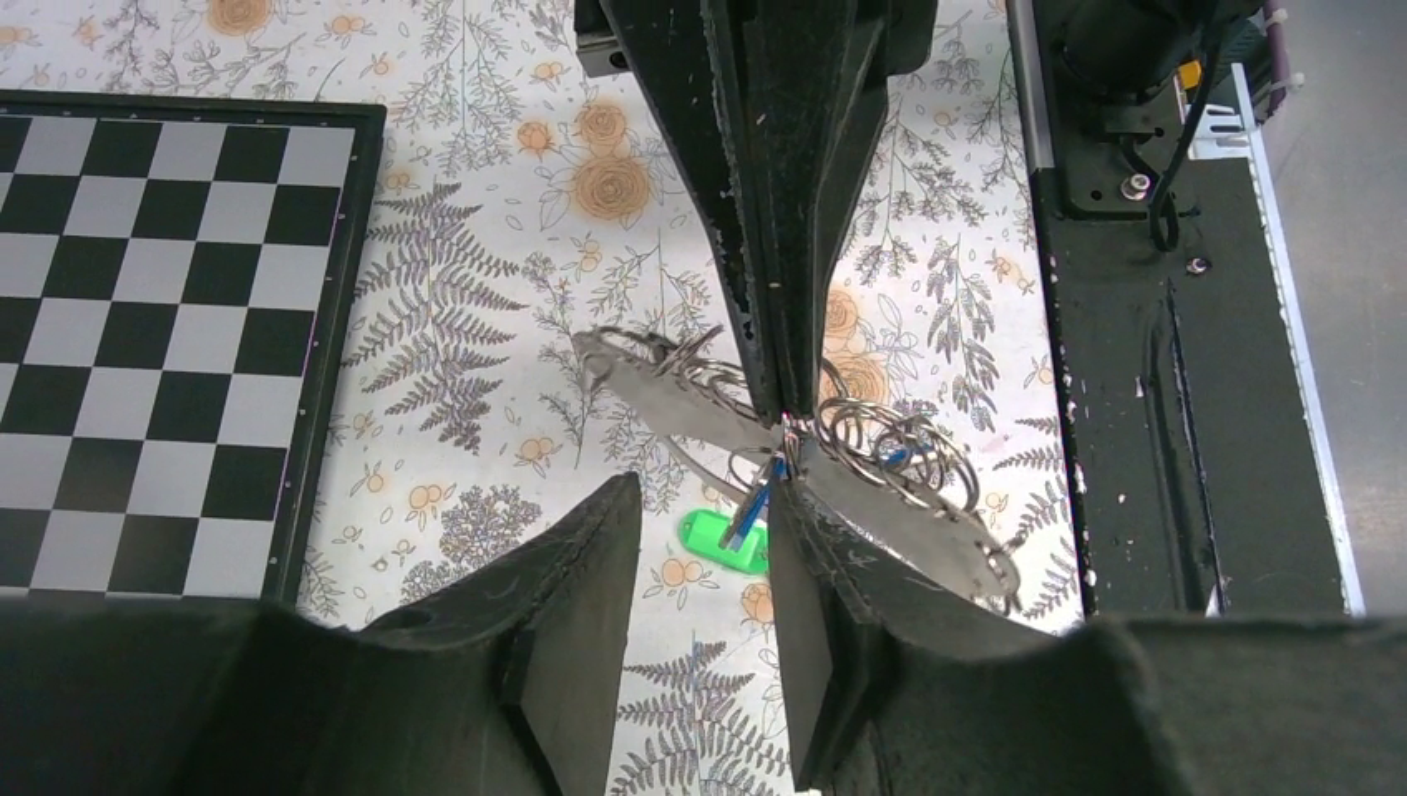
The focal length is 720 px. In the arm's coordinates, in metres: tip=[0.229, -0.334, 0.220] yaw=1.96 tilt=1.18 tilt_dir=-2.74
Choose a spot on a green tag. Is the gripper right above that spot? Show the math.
Green tag: pixel (701, 546)
Where the gripper would land: (710, 572)
Gap right in the image ≈ -0.005 m
Gap up in the image ≈ 0.013 m
Image right, in the arm's axes = (cos(yaw), sin(yaw)) = (cos(1.96), sin(1.96)) = (-0.379, 0.925)
Image up, in the arm's axes = (-sin(yaw), cos(yaw)) = (-0.925, -0.379)
Move = gap right × image right + gap up × image up = -0.005 × (-0.379, 0.925) + 0.013 × (-0.925, -0.379) = (-0.010, -0.010) m
Goal = tip + move = (0.229, -0.334) + (-0.010, -0.010) = (0.219, -0.344) m
Distance to move = √((-0.010)² + (-0.010)²) = 0.014 m
Lined up (within 0.02 m)? 0.014 < 0.02, so yes
